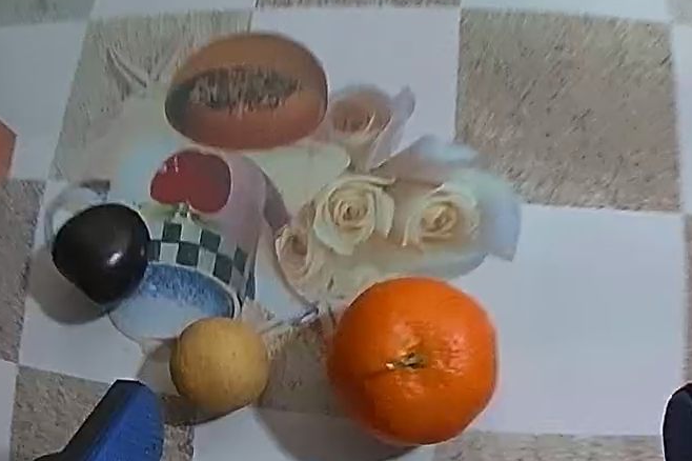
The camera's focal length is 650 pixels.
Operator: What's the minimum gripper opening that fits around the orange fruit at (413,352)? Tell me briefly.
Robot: Something like 3.8 centimetres.
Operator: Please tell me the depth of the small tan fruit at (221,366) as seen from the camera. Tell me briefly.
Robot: 15.1 centimetres from the camera.
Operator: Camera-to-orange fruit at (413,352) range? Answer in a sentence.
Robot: I'd say 13.6 centimetres.
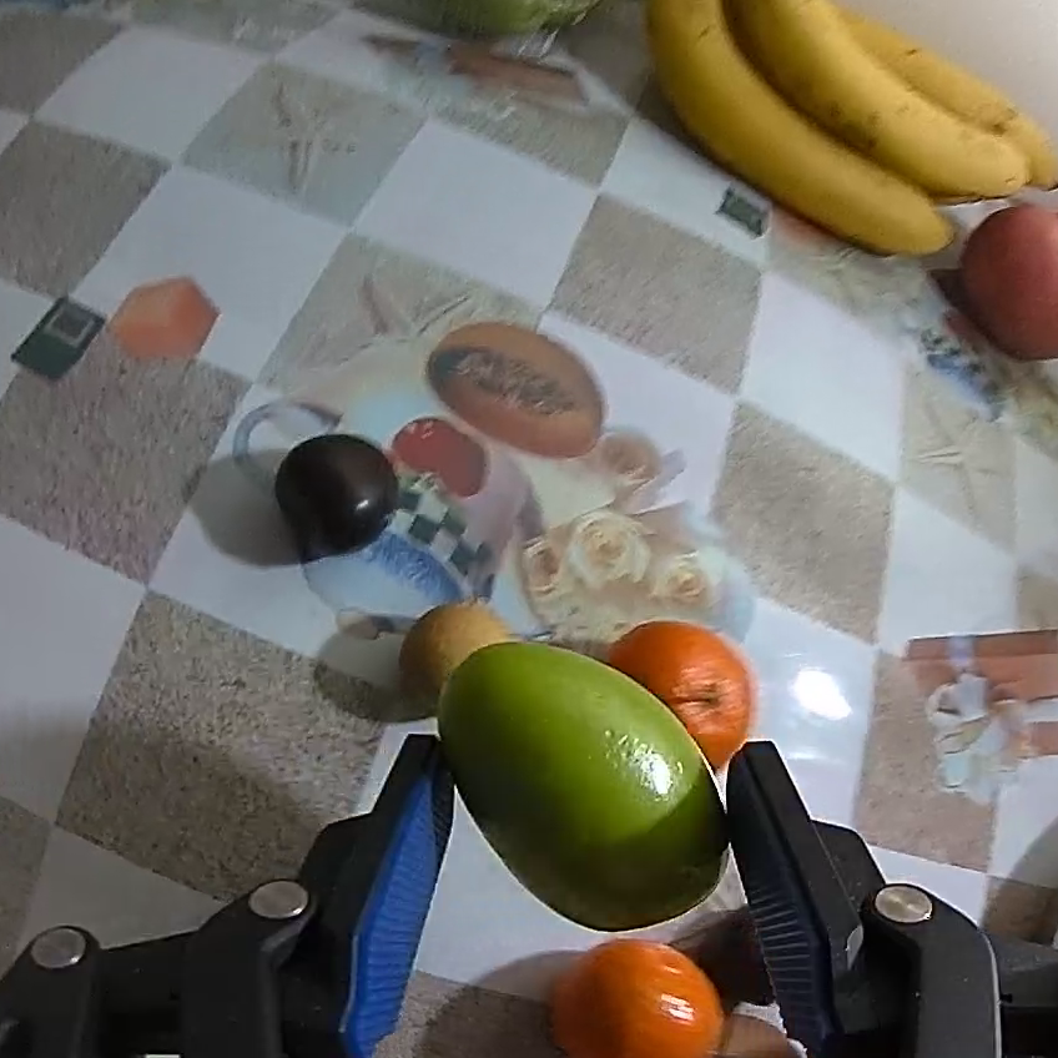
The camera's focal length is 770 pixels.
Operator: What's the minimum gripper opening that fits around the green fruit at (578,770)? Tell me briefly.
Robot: Something like 3.5 centimetres.
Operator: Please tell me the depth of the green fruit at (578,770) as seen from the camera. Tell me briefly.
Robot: 10.8 centimetres from the camera.
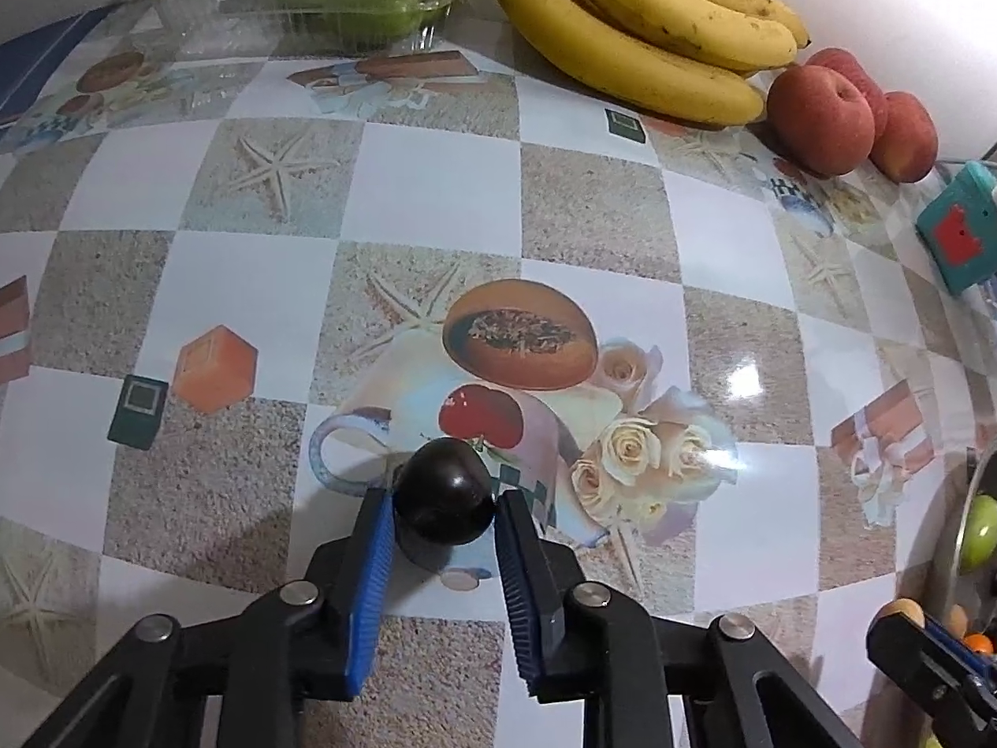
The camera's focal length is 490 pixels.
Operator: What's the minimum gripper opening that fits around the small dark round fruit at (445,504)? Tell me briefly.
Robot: Something like 2.7 centimetres.
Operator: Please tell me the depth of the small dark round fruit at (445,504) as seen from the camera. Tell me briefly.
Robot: 11.6 centimetres from the camera.
